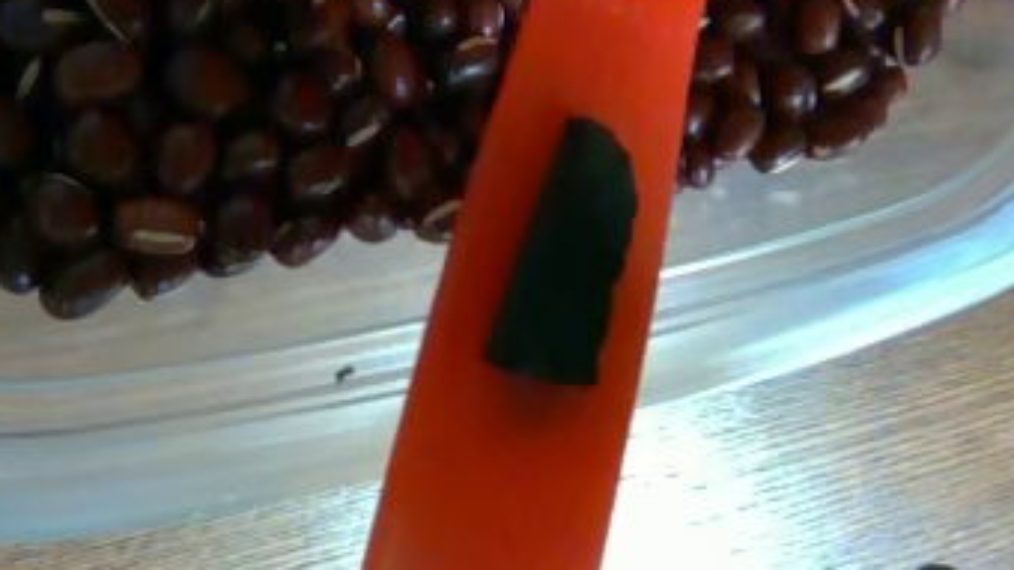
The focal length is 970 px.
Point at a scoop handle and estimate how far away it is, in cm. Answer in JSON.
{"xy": [508, 458], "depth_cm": 6.8}
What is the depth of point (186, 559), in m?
0.16
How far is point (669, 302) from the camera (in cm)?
9.3
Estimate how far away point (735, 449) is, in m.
0.19
